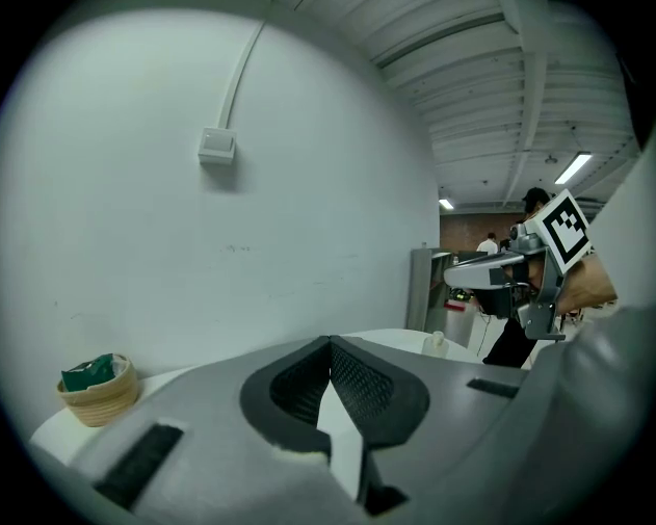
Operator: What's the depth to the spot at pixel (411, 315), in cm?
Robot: about 108.1 cm
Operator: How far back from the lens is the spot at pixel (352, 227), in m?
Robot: about 0.653 m
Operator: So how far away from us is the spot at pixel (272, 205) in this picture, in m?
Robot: about 0.434 m
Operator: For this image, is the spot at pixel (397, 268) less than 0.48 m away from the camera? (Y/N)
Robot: N
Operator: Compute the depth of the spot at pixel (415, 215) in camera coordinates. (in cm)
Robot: about 107.3 cm
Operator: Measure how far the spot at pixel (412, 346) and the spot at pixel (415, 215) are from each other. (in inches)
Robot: about 38.1 in
